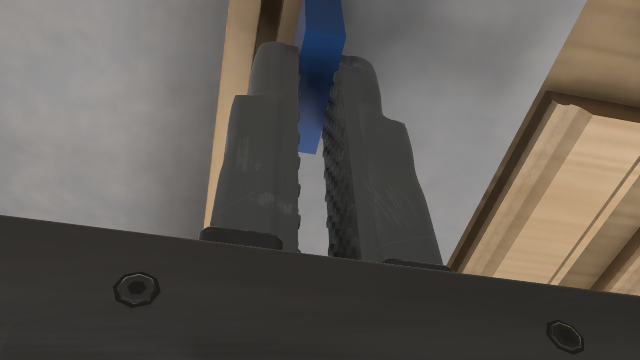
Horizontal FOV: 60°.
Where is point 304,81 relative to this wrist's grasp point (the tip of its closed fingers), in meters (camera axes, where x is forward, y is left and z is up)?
(-0.009, 0.001, -0.002)

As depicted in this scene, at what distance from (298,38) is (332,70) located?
17 mm

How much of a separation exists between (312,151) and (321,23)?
3.6 cm

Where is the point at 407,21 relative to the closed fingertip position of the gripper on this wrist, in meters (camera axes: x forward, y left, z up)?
(0.009, -0.028, 0.019)

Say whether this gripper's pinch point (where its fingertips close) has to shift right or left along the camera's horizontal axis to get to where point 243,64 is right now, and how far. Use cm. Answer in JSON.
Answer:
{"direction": "left", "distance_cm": 2.0}

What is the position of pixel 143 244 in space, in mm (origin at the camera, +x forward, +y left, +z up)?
(64, 20, -7)

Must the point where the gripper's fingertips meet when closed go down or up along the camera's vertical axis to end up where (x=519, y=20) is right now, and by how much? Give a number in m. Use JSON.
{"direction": "up", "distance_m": 0.020}

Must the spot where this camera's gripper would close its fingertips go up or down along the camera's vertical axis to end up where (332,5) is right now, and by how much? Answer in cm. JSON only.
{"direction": "up", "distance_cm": 2.0}

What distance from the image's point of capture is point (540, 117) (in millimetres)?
242

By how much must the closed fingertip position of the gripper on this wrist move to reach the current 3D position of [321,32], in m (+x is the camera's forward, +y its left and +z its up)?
(-0.017, -0.003, 0.009)

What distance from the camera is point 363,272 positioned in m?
0.068

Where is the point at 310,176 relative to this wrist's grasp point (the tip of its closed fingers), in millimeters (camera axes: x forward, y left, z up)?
(44, 1, -25)

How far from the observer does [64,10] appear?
0.211m

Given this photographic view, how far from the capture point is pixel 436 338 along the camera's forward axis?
63mm

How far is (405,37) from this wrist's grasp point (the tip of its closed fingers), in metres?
0.034

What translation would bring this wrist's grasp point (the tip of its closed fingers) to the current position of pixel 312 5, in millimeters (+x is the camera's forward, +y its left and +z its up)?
(-6, -1, 19)

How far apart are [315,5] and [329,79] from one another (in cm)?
2.1

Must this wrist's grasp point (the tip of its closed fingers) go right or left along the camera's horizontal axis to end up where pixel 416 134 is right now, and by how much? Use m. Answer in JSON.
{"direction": "right", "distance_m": 0.035}

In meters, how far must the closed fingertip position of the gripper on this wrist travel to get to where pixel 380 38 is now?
0.028

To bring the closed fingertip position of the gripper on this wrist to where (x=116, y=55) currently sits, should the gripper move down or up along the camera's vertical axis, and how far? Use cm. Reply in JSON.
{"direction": "up", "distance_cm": 2.4}
